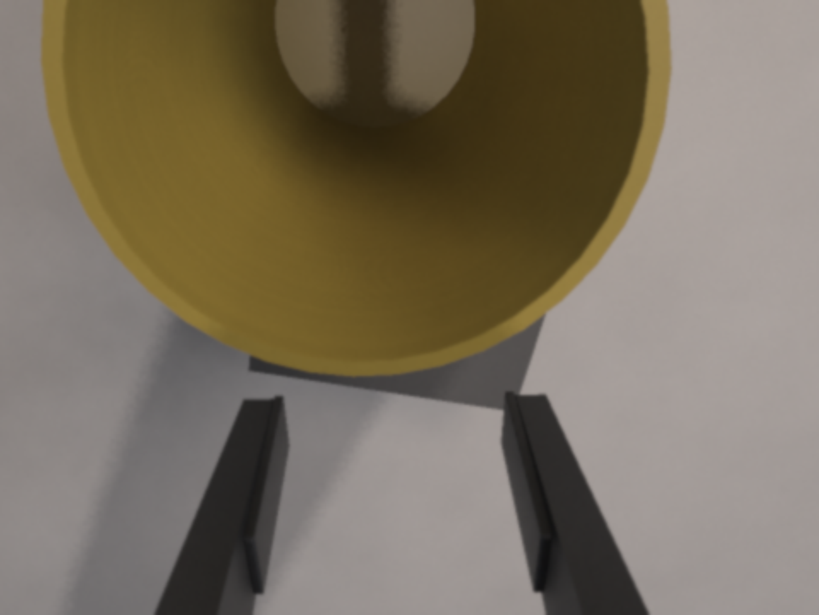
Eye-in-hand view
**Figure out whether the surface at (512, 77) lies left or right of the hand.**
right

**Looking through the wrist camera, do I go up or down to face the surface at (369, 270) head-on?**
up

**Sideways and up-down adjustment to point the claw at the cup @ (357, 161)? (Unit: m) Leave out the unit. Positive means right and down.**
(-0.010, -0.035)

